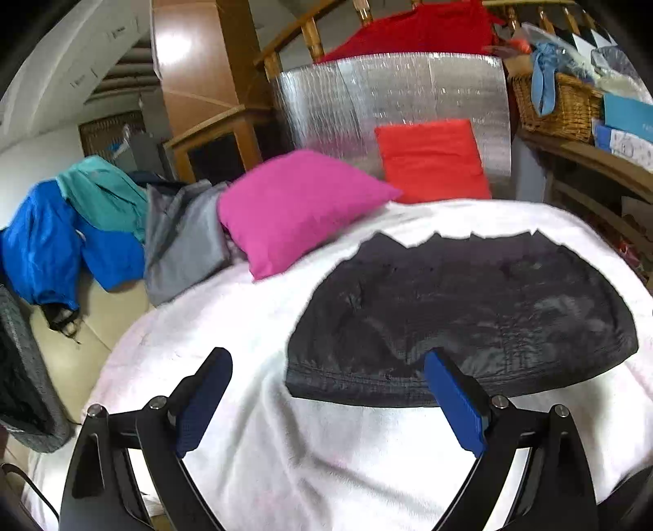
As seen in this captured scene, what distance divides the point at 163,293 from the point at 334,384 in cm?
52.5

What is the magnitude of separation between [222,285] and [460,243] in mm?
527

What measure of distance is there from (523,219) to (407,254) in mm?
438

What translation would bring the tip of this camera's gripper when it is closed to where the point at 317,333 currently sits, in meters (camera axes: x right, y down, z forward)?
(-0.011, 0.027, 0.157)

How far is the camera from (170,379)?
0.34 meters

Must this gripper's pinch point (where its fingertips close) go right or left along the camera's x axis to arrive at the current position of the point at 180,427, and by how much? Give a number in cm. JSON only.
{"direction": "left", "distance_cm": 4.8}

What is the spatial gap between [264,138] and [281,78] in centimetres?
29.0

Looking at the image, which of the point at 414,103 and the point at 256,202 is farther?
the point at 414,103

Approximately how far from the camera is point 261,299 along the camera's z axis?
18.27 inches

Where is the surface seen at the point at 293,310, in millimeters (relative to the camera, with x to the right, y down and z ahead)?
(-56, 50, 415)

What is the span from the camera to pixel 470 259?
1.170ft

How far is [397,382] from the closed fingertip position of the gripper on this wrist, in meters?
0.13

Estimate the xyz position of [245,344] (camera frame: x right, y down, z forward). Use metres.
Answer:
(-0.128, 0.100, 0.373)

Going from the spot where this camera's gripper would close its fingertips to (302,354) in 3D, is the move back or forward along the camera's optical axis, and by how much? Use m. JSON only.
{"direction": "forward", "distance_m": 0.141}

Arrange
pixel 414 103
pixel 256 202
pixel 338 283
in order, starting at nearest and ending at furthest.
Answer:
pixel 338 283, pixel 256 202, pixel 414 103

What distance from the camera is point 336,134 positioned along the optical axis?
3.078ft

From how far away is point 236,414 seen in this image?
10.60 inches

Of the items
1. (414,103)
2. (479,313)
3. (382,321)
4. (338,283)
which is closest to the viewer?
(479,313)

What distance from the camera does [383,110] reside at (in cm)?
83.3

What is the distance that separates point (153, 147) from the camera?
3.03 metres

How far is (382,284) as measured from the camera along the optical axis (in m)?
0.35

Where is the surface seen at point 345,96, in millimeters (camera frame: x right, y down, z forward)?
(77, -750, 819)

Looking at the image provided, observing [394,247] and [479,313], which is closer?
[479,313]

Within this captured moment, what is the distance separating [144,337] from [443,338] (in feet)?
1.94

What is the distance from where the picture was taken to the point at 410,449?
0.20 metres

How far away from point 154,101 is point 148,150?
4.445 feet

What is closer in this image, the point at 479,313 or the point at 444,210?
the point at 479,313
